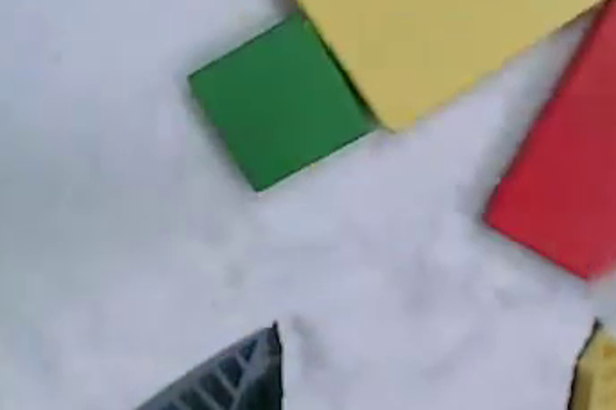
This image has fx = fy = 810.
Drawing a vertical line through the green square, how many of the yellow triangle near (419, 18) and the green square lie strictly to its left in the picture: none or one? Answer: none
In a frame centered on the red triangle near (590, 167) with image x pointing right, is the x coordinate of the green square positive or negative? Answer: negative
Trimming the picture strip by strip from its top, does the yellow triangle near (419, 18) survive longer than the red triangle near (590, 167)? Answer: no
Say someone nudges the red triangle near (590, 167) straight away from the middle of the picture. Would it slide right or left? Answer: right
